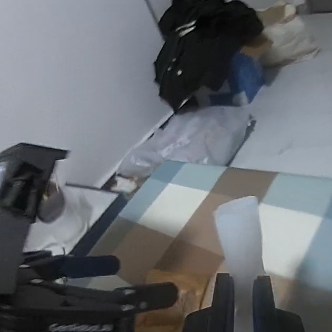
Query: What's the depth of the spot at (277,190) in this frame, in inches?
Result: ~11.5in
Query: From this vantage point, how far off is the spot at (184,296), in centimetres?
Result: ~24.7cm
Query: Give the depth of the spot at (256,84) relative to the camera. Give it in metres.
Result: ~1.388m
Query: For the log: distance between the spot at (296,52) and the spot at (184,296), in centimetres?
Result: ~151.2cm
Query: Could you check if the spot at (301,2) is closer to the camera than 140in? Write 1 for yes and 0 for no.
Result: 1
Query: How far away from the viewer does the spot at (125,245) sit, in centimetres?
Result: ~34.1cm
